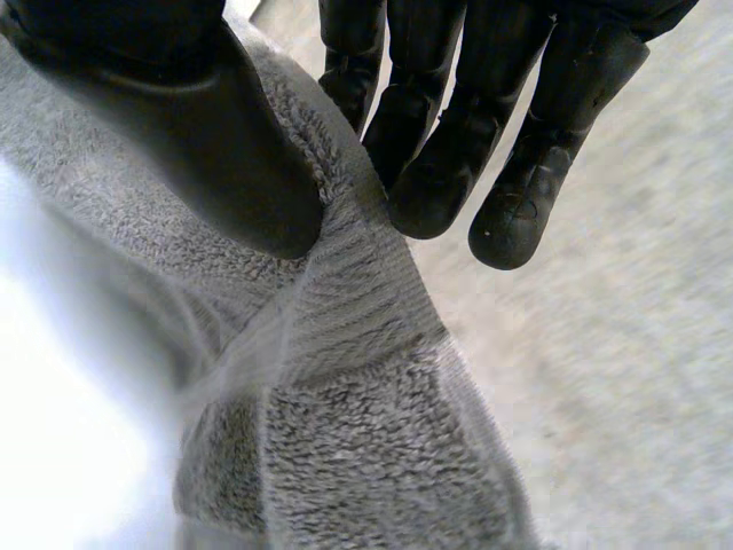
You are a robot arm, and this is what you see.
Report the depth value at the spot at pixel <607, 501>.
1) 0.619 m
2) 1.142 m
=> 1
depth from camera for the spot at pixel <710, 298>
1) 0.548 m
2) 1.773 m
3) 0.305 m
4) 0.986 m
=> 1
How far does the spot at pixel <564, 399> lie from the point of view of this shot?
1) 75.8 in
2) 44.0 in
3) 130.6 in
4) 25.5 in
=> 4
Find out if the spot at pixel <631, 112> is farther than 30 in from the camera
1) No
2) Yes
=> 1
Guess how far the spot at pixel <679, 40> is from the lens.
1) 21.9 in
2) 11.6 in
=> 1
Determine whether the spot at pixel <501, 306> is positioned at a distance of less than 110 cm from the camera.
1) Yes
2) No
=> 1
